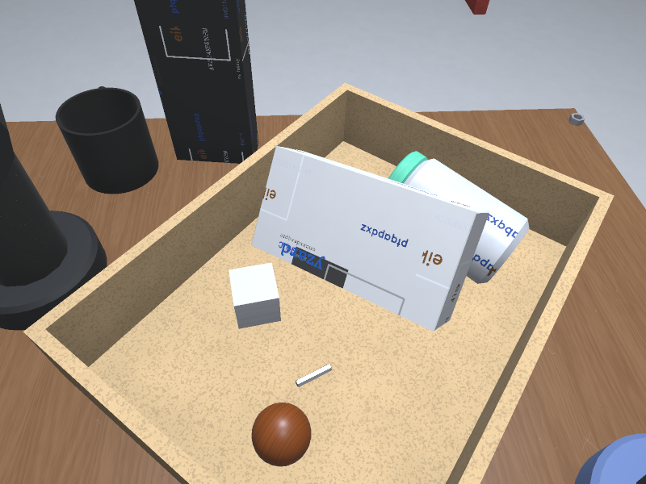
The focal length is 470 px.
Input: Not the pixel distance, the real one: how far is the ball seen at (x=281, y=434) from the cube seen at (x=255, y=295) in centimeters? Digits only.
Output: 11.7
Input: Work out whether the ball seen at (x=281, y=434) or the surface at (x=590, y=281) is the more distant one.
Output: surface at (x=590, y=281)
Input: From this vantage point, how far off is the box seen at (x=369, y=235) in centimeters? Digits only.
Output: 36.2
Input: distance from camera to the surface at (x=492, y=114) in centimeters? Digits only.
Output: 64.0
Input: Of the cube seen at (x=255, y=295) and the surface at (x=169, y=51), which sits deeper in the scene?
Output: surface at (x=169, y=51)
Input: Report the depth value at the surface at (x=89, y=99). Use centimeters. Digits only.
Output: 51.5
